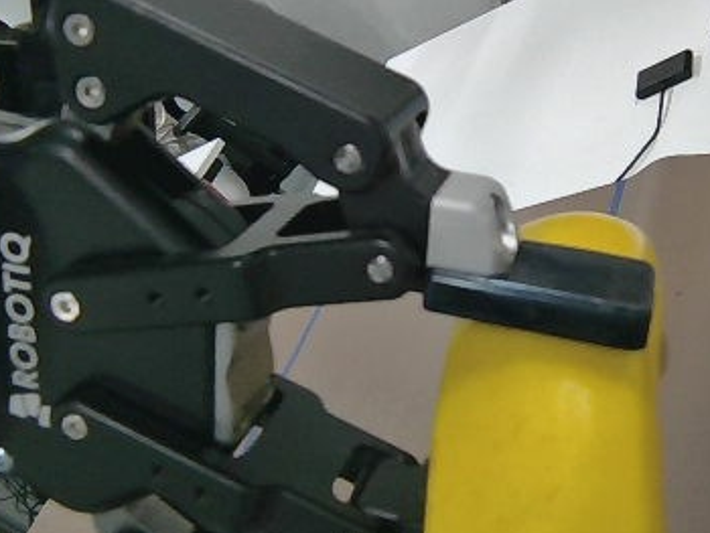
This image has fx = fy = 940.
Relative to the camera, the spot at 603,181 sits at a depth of 105.8 cm.
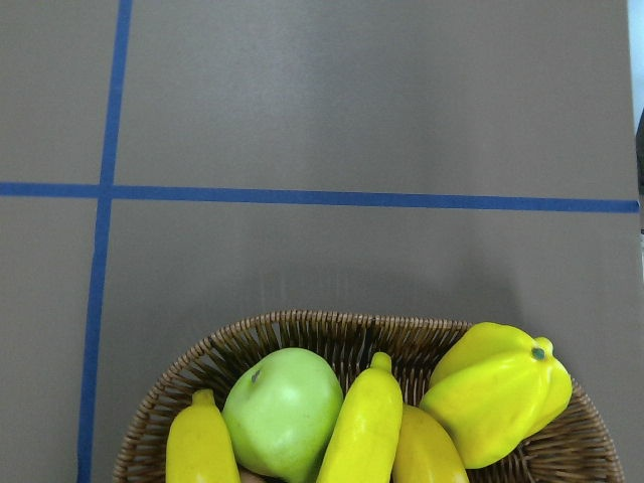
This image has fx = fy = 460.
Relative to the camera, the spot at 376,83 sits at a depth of 37.0 cm.
